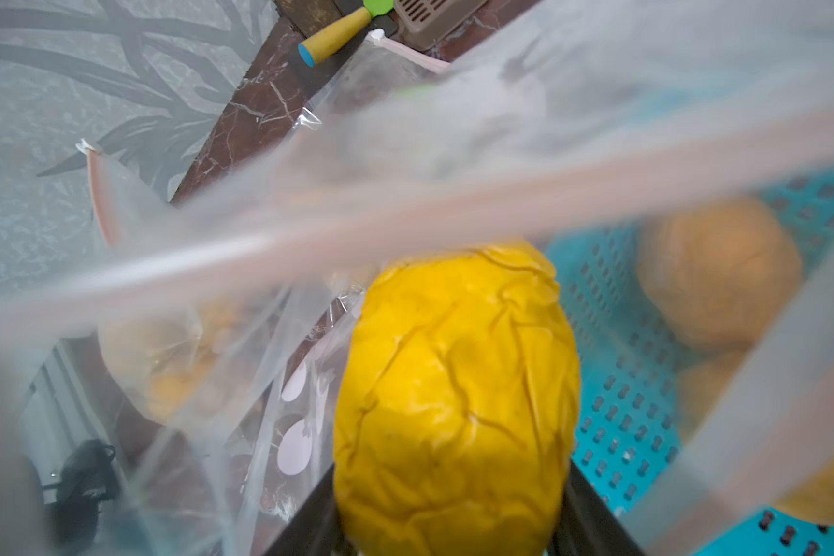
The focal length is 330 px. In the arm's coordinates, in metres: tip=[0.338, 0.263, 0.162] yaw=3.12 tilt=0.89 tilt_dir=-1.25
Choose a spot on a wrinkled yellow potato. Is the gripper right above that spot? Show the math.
Wrinkled yellow potato: pixel (457, 395)
Spot straight below the gripper: (452, 456)
Gap right in the image ~ 0.016 m
Gap up in the image ~ 0.015 m
Image right, in the arm's axes = (cos(yaw), sin(yaw)) = (cos(3.12), sin(3.12)) = (-1.000, 0.022)
Image up, in the arm's axes = (-sin(yaw), cos(yaw)) = (-0.022, -1.000)
Move = gap right * image right + gap up * image up = 0.016 * (-1.000, 0.022) + 0.015 * (-0.022, -1.000) = (-0.016, -0.015) m
Goal = tip + move = (0.338, 0.263) + (-0.016, -0.015) = (0.322, 0.248) m
Length of the move = sqrt((-0.016)**2 + (-0.015)**2) = 0.022 m
Lined up (within 0.02 m)? 0.022 >= 0.02, so no
